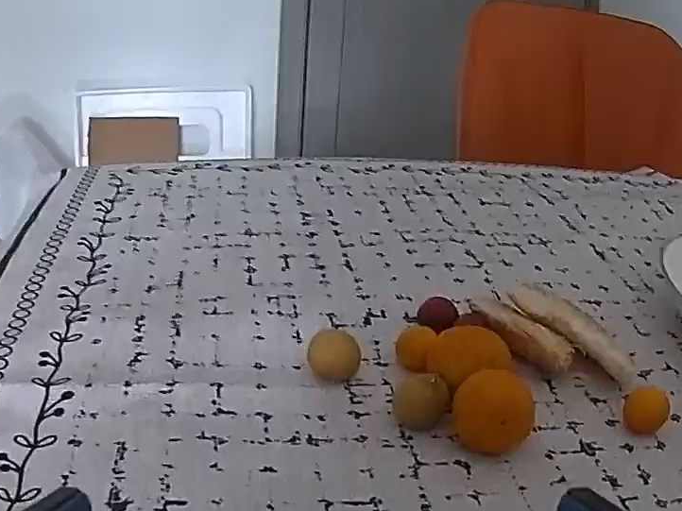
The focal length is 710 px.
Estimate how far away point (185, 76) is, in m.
1.751
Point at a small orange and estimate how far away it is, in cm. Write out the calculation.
Position in the image: (494, 401)
Edge pixels: (493, 368), (493, 454)
Apparent size = 454 − 368 = 86 px
Real size ≈ 4.0 cm
Depth = focal length × real size / apparent size = 710 × 4.0 / 86 = 33.0 cm
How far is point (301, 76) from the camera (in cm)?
178.8
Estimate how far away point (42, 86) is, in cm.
170.3
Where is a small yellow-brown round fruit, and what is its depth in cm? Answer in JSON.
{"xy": [332, 349], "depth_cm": 35.8}
